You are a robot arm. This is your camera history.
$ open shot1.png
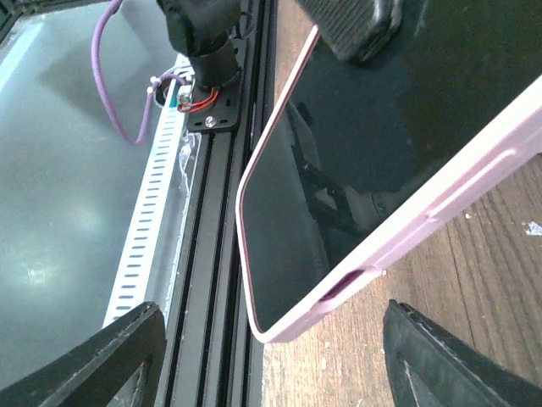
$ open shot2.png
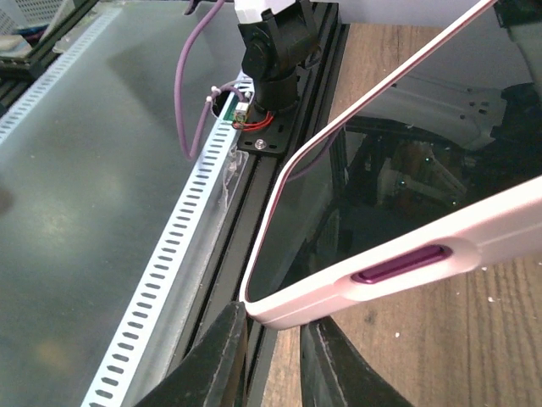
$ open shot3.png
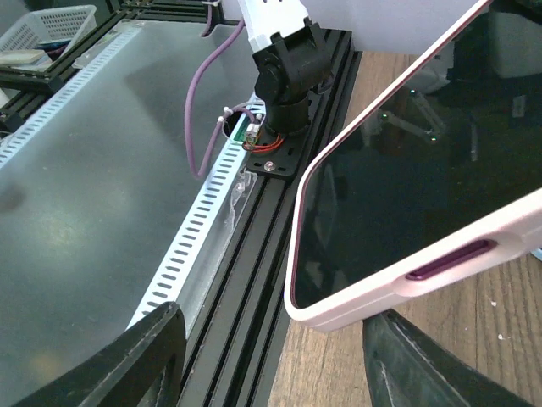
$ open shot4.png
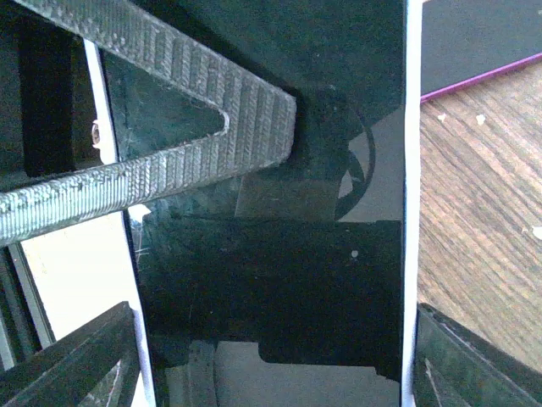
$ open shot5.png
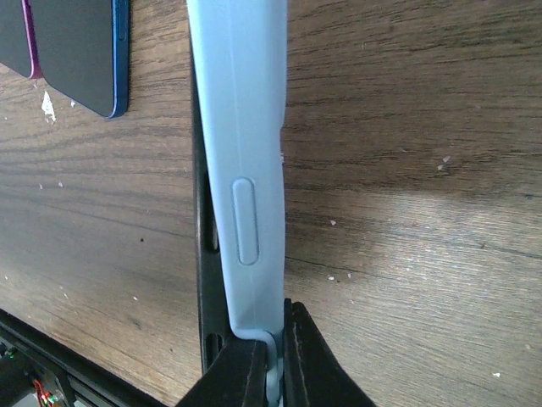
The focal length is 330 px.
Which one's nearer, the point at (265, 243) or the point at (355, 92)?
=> The point at (265, 243)
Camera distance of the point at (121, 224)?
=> ~22.3 centimetres
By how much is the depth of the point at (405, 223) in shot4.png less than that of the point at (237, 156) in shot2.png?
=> 38.2 centimetres
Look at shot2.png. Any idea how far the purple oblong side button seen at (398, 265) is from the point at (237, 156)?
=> ~41.0 centimetres
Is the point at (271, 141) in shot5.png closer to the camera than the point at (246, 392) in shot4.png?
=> Yes
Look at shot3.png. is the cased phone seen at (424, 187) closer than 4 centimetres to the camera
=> No
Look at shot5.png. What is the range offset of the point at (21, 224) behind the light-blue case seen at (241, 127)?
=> ~26.3 centimetres
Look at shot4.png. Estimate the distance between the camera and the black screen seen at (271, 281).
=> ~8.3 centimetres
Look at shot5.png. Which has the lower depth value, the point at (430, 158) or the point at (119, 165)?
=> The point at (430, 158)
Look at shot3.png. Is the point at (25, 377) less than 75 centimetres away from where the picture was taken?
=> Yes
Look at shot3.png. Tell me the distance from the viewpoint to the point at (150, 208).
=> ~44.5 centimetres
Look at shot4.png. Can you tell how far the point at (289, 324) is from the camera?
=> ~8.4 centimetres
